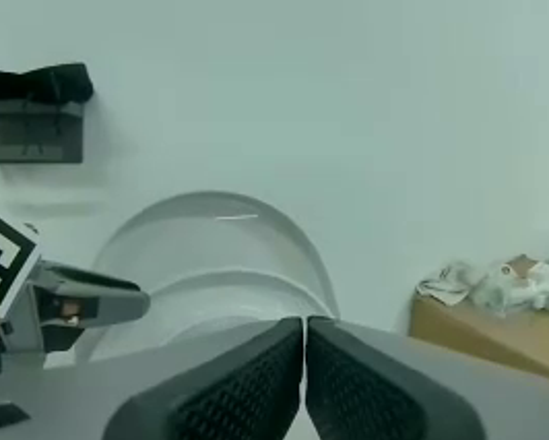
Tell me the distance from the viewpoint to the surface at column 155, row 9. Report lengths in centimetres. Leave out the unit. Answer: 47.3
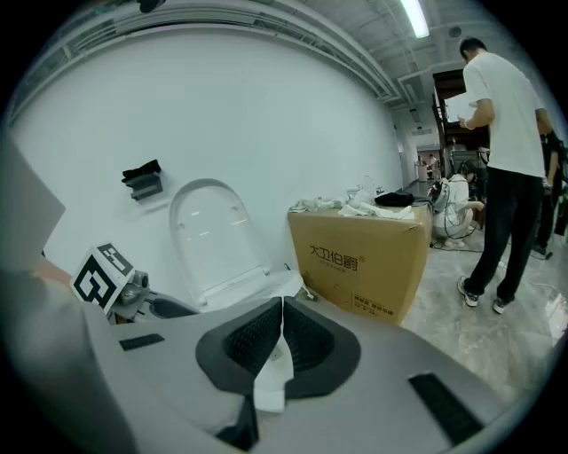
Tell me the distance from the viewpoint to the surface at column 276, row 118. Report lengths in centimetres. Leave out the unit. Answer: 84.0
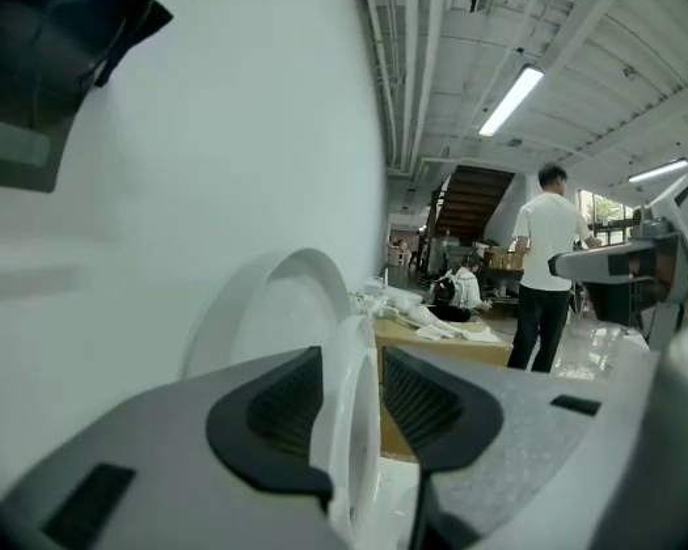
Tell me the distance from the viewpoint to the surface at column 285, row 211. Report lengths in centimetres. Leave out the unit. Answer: 46.4
